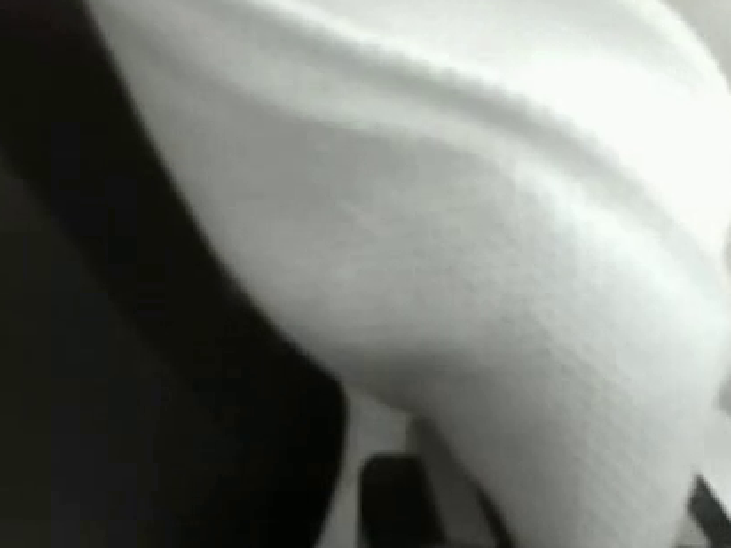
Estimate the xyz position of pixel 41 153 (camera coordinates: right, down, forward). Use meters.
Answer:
(-0.045, -0.016, 0.179)

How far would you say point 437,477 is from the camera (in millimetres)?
151

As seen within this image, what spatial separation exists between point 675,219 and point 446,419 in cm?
3.2

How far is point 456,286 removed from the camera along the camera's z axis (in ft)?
0.440

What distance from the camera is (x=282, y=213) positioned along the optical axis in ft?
0.455

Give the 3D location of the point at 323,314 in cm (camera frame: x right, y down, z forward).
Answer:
(-0.5, 0.5, 14.1)

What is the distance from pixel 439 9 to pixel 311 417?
0.082 meters

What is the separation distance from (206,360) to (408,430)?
4.5cm

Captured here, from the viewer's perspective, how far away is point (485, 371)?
13.7 centimetres

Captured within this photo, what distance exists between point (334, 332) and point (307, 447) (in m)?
0.064

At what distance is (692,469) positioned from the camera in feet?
0.465

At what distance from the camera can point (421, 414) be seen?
145mm

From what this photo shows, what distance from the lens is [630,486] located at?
13.9 cm

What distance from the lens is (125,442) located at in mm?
191

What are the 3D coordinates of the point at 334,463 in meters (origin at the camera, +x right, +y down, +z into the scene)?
(-0.005, 0.030, 0.204)

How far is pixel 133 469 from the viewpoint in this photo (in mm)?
192
